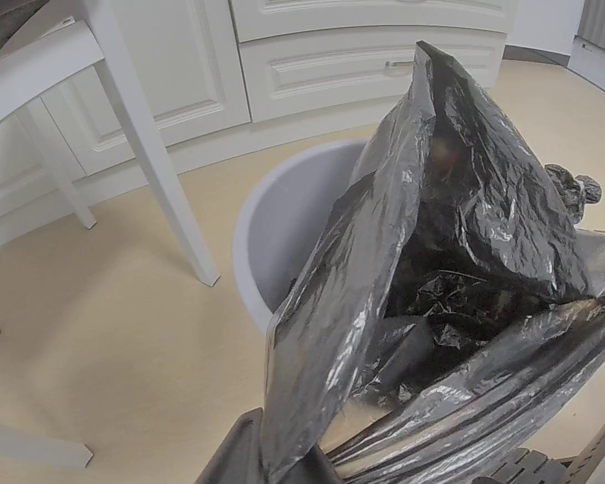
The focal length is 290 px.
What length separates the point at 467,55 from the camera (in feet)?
2.245

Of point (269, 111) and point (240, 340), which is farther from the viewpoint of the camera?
point (269, 111)

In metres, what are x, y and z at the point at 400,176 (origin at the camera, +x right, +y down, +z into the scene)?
(0.030, -0.020, 0.085)

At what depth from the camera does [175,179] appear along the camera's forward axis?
303 mm

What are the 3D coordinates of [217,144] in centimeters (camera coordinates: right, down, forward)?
(-19.6, -23.2, 64.3)

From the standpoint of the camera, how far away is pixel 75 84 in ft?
1.338

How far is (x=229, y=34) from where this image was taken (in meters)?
0.475

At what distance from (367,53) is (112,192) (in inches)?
27.08

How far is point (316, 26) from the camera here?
0.514 meters

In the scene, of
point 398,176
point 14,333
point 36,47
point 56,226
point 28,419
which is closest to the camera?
point 398,176

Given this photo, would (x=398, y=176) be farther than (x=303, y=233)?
No

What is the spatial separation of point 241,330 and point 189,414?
5.42 inches

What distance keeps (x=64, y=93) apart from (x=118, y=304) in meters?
0.424

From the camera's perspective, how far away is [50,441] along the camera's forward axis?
0.209 meters

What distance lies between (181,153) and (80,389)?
529 millimetres

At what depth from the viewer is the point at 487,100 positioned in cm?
12.9

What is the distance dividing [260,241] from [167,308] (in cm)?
30.2

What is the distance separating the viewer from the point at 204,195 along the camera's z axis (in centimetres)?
59.7

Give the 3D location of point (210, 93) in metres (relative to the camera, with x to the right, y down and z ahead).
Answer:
(-0.185, -0.314, 0.546)

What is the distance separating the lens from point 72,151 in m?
0.488

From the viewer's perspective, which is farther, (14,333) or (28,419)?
(14,333)

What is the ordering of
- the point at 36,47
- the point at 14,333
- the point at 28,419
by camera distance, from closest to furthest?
the point at 36,47, the point at 28,419, the point at 14,333

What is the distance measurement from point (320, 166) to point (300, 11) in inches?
17.85
